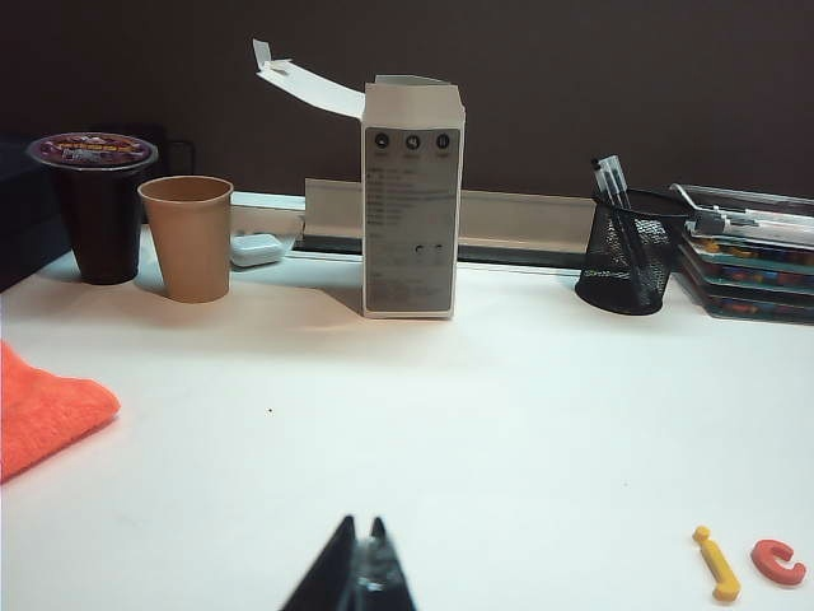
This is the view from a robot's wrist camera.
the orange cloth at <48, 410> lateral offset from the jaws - left 20.7 centimetres
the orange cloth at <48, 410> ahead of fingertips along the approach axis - 19.9 centimetres
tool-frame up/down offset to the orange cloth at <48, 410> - down 13.6 centimetres
